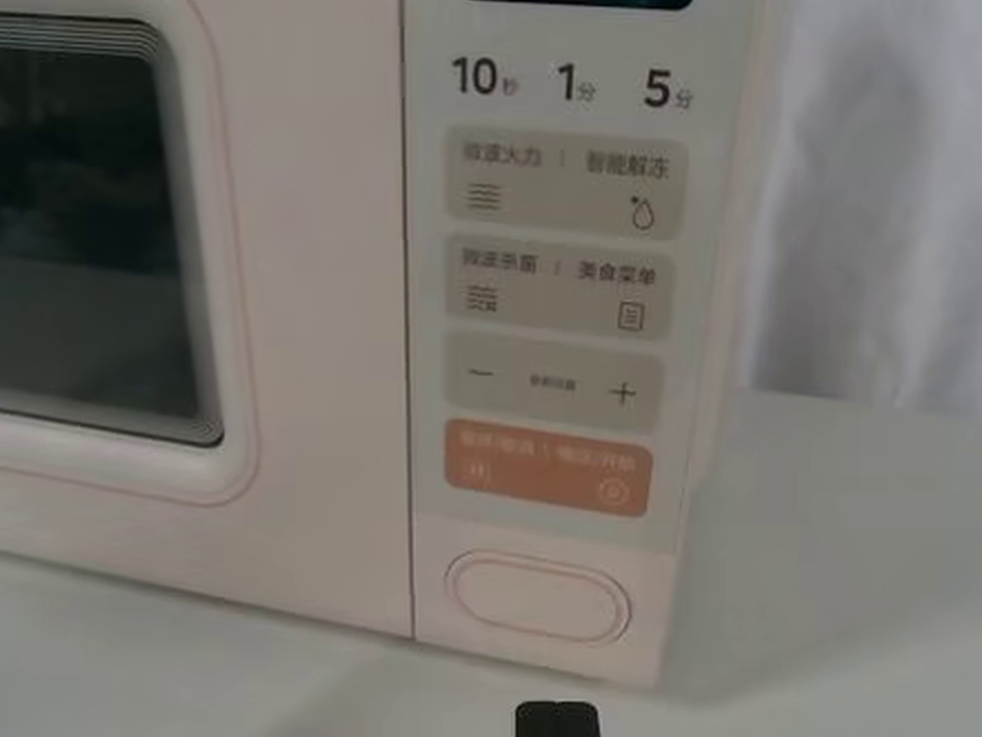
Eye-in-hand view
Operator: how long is the thing, the button at pixel (516, 593)
Robot: 57 mm
